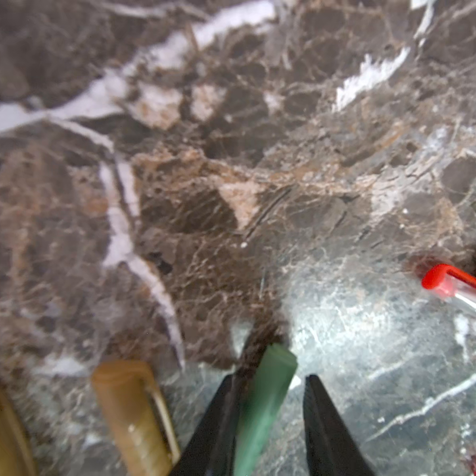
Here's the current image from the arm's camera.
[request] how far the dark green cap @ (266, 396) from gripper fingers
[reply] About 0.3 cm
